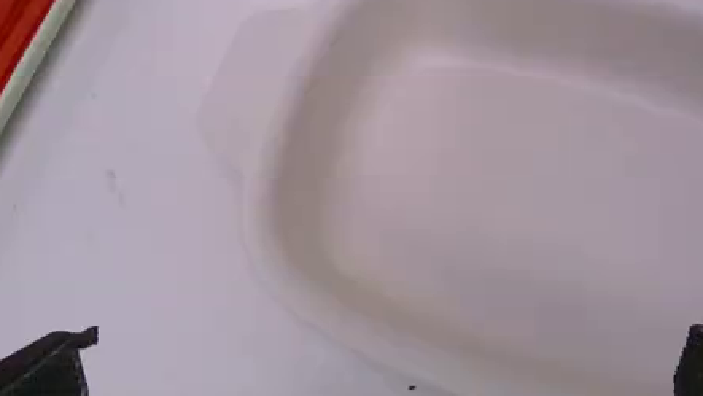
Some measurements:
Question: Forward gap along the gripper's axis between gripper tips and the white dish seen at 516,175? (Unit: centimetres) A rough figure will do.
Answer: 13 centimetres

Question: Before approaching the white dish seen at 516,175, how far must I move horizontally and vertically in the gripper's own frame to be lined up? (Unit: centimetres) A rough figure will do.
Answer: 5 centimetres to the right, 4 centimetres down

